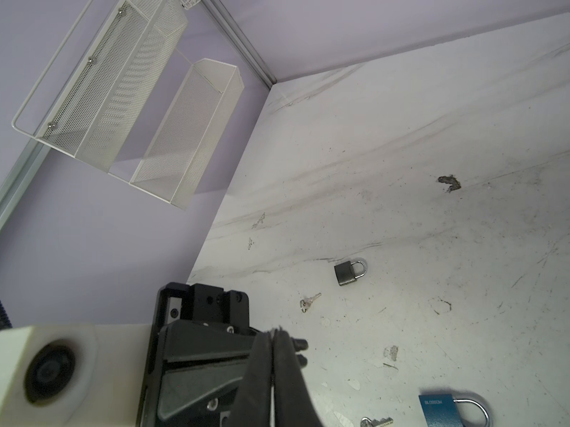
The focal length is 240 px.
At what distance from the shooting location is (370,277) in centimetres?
39.0

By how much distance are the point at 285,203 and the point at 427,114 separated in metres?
0.31

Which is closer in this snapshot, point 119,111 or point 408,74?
point 119,111

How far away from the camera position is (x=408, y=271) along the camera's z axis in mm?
365

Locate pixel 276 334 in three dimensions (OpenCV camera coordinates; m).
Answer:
(-0.003, 0.042, 0.090)

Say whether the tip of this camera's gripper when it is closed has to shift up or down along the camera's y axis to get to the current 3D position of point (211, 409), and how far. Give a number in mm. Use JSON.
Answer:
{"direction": "down", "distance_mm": 53}

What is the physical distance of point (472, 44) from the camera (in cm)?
43.4

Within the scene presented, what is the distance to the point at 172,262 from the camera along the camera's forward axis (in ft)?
2.13

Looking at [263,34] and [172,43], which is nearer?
[172,43]

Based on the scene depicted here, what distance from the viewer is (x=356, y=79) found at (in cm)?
56.2

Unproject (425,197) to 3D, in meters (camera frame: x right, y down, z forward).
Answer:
(0.217, -0.024, 0.389)

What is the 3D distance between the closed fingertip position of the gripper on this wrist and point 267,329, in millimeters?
398

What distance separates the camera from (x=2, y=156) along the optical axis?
0.38 meters

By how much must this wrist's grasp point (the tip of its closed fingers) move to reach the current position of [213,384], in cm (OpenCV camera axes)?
(-2.9, 3.3, 2.6)

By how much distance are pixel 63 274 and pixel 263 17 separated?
73.0cm

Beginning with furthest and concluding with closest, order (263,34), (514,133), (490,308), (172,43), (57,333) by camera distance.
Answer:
(263,34)
(172,43)
(514,133)
(490,308)
(57,333)

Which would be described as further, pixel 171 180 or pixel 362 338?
pixel 171 180

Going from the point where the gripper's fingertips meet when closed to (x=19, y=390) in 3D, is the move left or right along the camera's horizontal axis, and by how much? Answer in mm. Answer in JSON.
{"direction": "left", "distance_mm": 88}

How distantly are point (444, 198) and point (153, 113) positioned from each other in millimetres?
607

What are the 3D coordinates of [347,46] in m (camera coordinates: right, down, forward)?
(0.150, -0.382, 0.586)

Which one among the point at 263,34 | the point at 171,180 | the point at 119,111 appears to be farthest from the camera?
the point at 263,34

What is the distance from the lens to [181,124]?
578 mm

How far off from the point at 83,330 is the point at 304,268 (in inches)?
15.07

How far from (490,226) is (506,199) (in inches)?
1.57

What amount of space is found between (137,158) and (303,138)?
1.298ft

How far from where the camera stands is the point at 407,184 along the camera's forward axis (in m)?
0.41

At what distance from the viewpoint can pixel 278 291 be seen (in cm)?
47.4
